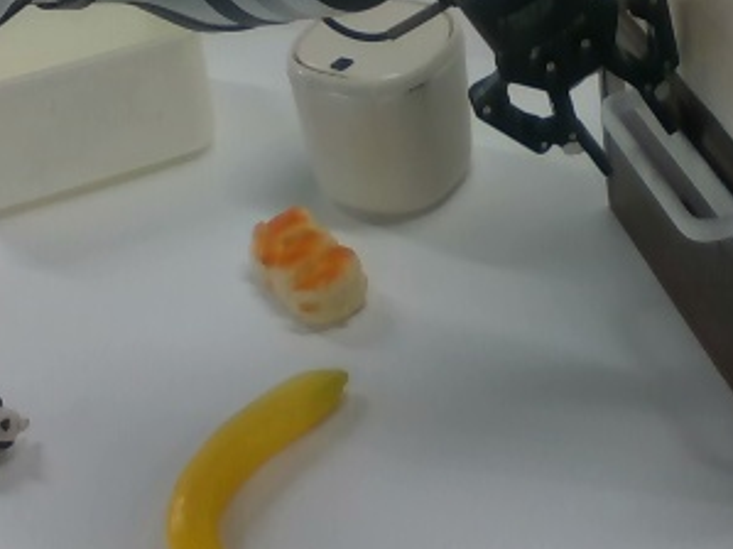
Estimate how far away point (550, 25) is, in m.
0.86
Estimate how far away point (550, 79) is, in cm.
90.3
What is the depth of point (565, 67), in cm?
91.0
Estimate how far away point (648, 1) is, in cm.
89.4
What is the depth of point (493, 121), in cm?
92.1
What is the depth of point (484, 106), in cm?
91.4
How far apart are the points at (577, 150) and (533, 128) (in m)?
0.04
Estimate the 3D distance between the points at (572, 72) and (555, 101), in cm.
2.1
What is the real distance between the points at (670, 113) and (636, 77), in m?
0.04
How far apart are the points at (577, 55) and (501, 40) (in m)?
0.06
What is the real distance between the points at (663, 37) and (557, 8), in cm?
8.6
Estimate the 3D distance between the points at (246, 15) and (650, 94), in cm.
27.6
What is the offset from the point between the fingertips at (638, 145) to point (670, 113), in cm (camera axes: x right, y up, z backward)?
1.8, 2.0, 1.7
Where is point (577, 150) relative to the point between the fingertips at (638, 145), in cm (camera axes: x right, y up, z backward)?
-4.1, -0.3, 1.4
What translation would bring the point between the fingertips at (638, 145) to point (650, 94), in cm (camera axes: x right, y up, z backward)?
0.3, 3.3, 3.2
